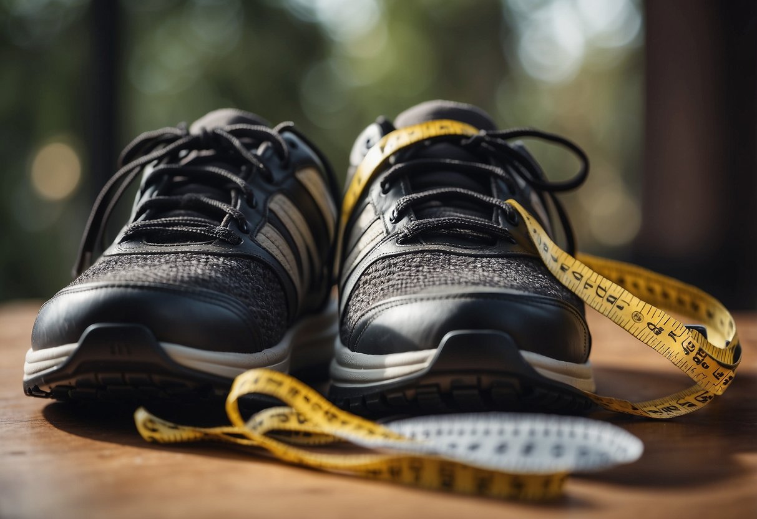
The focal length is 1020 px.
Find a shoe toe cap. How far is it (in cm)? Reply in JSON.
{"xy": [472, 312], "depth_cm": 38.5}
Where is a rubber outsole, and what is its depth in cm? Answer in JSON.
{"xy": [128, 373], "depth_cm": 37.8}
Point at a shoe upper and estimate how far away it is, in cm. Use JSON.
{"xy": [206, 238], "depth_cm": 45.1}
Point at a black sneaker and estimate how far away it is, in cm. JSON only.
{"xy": [454, 277], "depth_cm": 40.8}
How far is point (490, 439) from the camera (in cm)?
34.7
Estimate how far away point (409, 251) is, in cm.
44.2
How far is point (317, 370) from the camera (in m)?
0.513
